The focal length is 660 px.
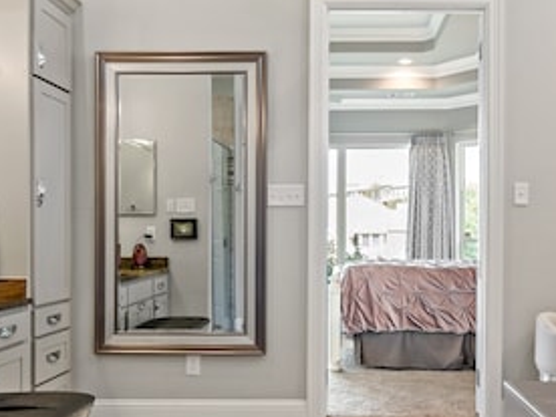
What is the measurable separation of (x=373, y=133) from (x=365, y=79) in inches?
39.0

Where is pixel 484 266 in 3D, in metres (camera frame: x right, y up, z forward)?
(1.09, -0.31, 3.38)

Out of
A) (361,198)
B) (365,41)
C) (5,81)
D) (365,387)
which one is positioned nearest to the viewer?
(5,81)

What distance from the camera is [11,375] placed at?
9.55ft

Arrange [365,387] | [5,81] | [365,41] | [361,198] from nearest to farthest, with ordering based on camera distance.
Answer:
[5,81] < [365,387] < [365,41] < [361,198]

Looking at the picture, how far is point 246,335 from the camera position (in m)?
3.45

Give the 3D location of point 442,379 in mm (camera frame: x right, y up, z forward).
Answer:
(1131, -1177, 4420)

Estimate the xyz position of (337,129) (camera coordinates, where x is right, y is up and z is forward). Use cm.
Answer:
(74, 94, 803)

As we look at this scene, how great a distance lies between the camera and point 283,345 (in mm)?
3447

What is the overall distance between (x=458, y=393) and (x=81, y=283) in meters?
2.31

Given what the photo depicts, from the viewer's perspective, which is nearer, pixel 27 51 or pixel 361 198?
pixel 27 51

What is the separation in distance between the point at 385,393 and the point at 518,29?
7.50 ft

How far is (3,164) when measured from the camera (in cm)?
310

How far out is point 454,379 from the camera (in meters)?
4.40

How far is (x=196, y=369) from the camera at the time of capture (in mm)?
3485

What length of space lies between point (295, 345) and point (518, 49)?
193 cm

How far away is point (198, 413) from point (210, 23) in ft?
6.62

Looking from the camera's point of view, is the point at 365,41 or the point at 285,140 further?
the point at 365,41

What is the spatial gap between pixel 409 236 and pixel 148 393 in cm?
500

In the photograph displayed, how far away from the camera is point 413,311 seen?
4.77m

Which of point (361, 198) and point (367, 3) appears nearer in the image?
point (367, 3)

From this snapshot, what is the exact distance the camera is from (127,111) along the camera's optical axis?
3.54 meters

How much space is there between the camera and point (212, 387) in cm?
348
